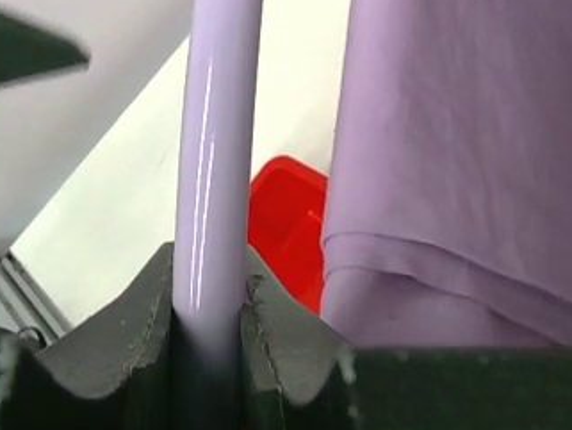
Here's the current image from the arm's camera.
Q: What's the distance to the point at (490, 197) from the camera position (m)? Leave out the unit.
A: 0.212
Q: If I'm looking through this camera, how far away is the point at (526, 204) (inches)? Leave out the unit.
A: 8.8
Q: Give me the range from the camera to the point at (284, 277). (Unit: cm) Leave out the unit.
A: 66.4
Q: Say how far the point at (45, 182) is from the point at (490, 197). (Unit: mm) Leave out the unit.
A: 886
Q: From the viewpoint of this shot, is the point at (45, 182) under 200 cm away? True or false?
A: true
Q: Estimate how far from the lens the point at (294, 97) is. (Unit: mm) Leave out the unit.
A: 789
